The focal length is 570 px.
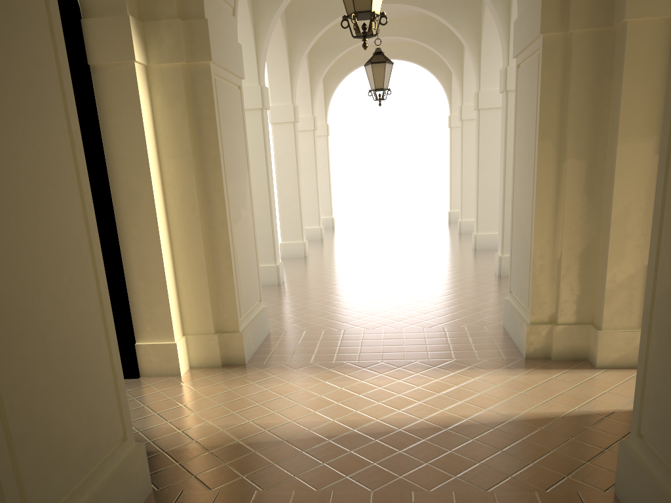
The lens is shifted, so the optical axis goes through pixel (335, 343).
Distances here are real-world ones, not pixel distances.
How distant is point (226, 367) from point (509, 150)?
24.2 feet

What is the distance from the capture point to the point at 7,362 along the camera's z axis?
2.98m

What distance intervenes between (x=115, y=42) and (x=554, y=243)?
17.3ft

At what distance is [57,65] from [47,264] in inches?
49.7

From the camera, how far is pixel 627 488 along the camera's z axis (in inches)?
154

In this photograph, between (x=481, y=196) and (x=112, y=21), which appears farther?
(x=481, y=196)

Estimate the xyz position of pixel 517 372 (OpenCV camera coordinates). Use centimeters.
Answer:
(208, 34, 656)

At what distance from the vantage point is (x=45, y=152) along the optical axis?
3352 millimetres

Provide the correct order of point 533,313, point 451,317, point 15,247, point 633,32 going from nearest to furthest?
point 15,247
point 633,32
point 533,313
point 451,317

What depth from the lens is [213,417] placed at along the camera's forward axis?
230 inches

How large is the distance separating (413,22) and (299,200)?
23.1 feet

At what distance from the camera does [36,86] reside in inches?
129

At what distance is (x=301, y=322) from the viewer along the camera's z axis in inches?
365

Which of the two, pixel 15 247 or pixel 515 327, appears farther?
pixel 515 327

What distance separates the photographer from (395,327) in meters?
8.69

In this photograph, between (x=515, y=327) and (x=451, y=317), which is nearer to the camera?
(x=515, y=327)

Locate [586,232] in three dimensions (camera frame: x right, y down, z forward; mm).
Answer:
(2824, -1242, 6466)

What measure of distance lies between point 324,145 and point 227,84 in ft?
52.7

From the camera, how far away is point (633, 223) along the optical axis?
6.11m

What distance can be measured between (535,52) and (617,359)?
3.59m

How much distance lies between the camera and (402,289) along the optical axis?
37.0ft

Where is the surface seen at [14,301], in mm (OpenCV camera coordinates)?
(-1706, -220, 3046)

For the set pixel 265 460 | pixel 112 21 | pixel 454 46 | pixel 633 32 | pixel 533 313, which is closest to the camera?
pixel 265 460
